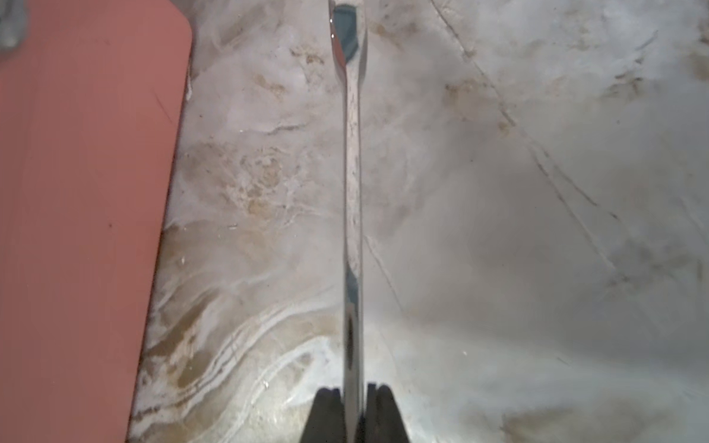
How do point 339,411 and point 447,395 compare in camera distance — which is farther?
point 447,395

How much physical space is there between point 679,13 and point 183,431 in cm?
25.0

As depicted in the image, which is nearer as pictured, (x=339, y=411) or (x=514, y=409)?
(x=339, y=411)

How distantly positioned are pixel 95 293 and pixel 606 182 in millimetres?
188

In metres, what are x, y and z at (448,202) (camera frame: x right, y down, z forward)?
(0.037, -0.007, 0.156)

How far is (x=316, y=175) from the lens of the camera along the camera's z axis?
0.548 feet

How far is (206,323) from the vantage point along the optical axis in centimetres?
17.9

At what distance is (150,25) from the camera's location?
0.489ft

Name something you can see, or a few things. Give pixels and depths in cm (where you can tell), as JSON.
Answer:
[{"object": "wrench", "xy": [351, 197]}, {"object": "storage box", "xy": [53, 197], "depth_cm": 12.2}]

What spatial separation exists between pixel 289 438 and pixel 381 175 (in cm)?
10.7

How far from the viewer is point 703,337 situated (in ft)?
0.456

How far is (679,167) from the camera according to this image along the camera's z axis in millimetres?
138

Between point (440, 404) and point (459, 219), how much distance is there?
6.7 cm

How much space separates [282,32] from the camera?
0.168 m

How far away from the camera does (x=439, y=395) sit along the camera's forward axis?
0.523 feet

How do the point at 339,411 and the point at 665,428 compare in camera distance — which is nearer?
the point at 339,411

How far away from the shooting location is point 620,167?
0.143 m

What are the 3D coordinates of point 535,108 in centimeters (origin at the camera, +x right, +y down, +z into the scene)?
(6.9, -4.0, 14.8)
